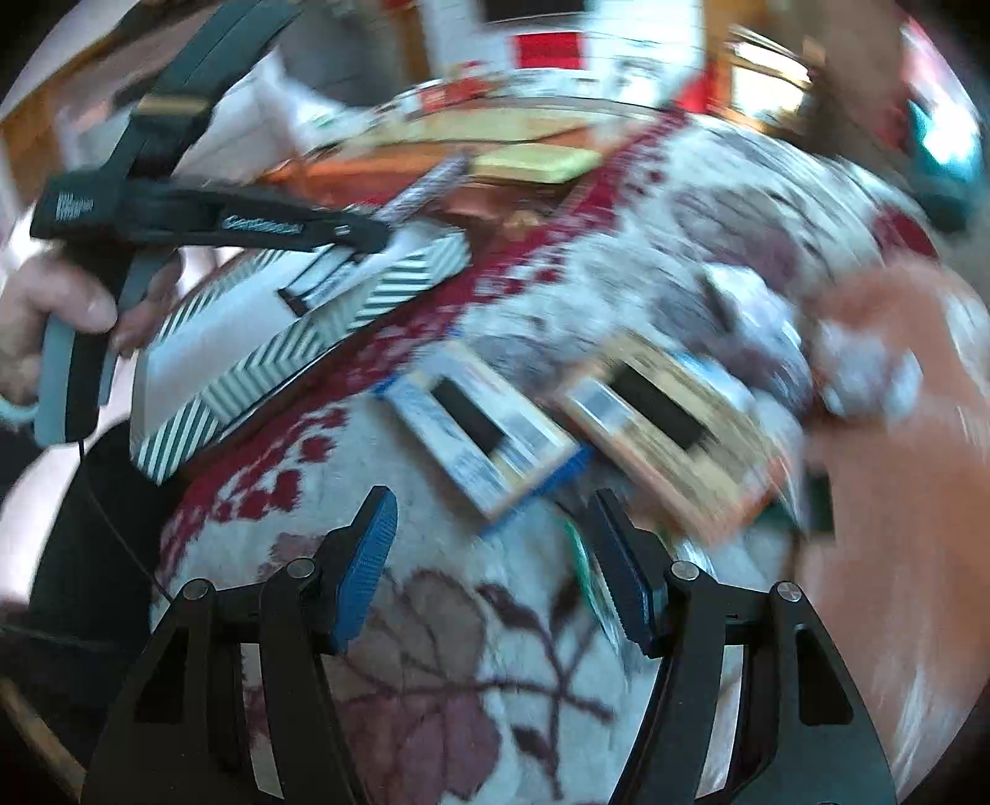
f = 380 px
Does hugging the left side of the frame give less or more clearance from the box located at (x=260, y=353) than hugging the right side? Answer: less
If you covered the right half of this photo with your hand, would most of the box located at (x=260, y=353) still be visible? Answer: yes
